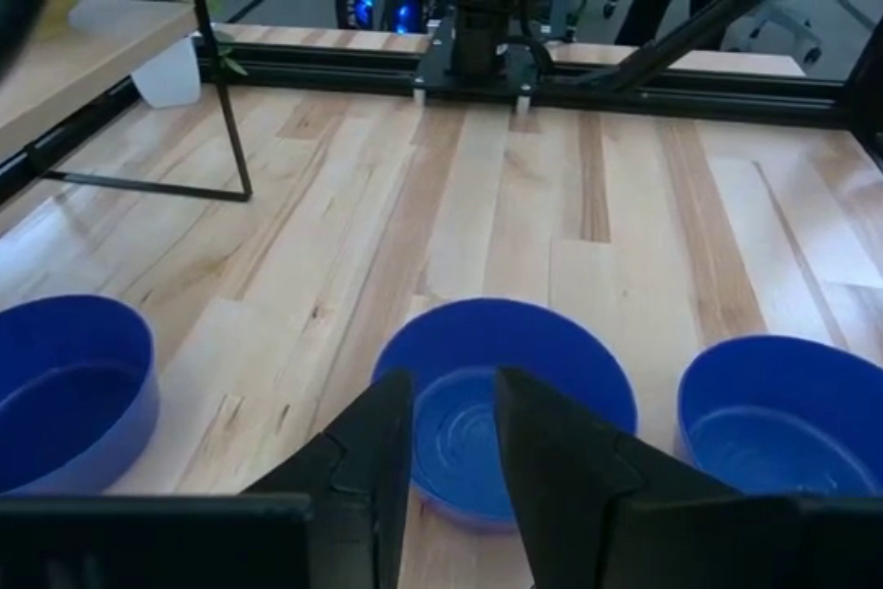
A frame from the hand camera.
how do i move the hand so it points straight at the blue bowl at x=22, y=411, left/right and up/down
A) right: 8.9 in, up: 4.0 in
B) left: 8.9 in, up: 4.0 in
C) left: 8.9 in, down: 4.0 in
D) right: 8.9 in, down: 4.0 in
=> C
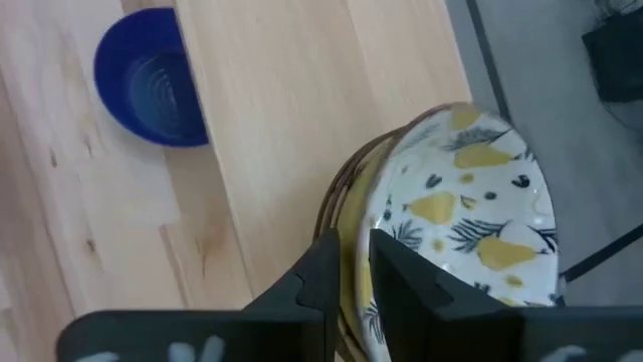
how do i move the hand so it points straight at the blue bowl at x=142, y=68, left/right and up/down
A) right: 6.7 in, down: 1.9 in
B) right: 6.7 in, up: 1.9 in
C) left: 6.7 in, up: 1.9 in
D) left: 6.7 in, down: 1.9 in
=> C
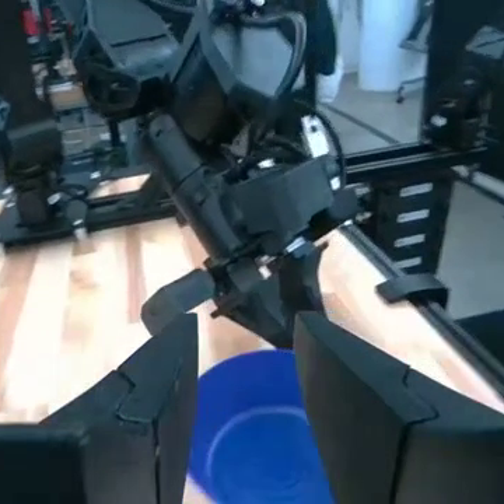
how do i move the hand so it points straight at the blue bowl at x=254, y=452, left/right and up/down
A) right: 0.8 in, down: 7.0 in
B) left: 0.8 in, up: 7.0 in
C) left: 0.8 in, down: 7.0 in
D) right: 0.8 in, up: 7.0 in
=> A
